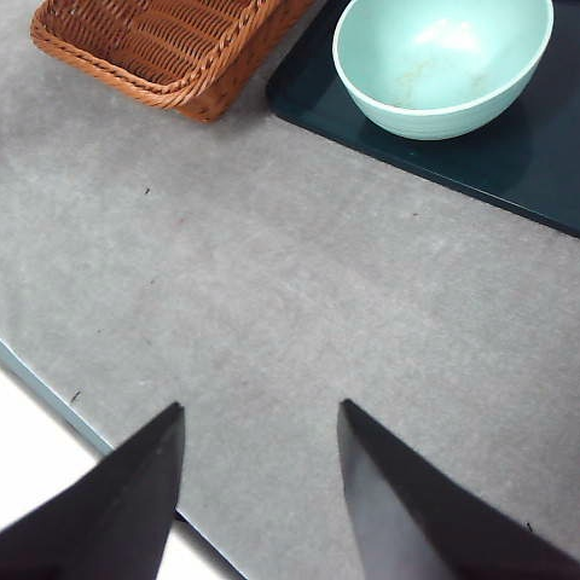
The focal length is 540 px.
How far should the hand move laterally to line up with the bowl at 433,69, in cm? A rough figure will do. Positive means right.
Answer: 12
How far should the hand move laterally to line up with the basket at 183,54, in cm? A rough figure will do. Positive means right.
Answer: -6
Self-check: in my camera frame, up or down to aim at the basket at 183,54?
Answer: up
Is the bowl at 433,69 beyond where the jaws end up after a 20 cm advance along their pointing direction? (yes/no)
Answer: Yes.
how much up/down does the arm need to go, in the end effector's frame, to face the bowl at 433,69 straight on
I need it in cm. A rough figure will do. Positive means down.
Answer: -8
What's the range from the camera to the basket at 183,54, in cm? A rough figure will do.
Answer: 44
